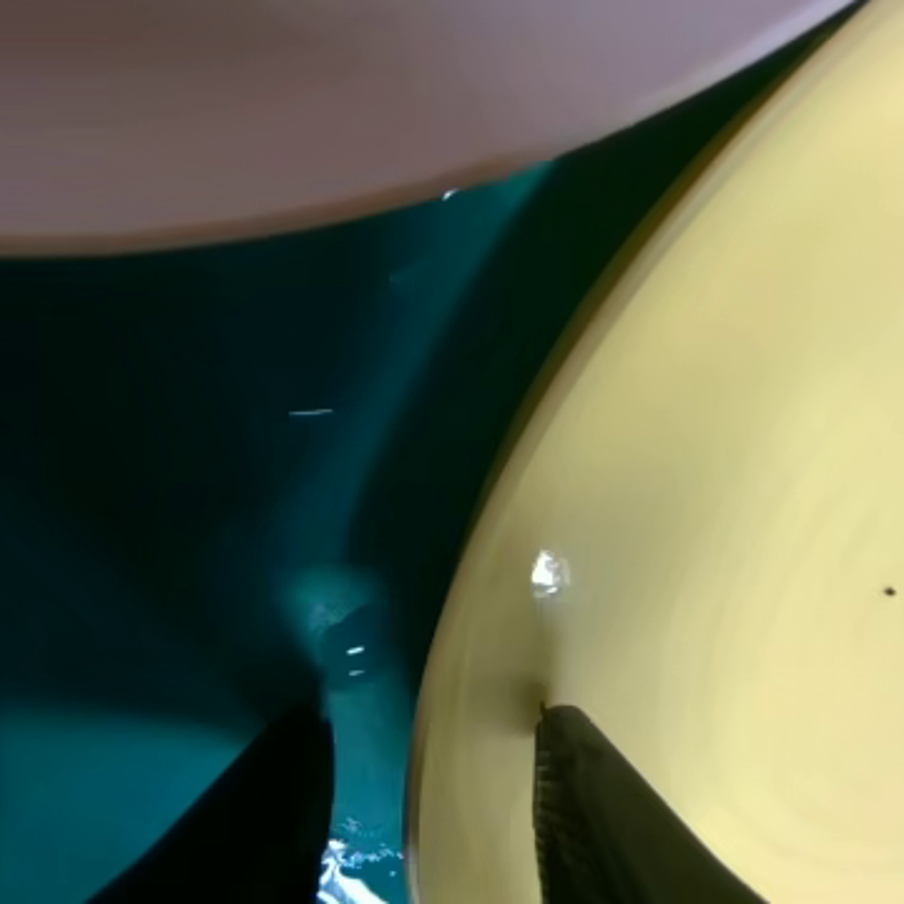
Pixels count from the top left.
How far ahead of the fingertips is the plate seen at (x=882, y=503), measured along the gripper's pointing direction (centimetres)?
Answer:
1.1 cm
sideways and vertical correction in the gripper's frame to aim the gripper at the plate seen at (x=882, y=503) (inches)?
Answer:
right: 2.1 in, then up: 1.0 in
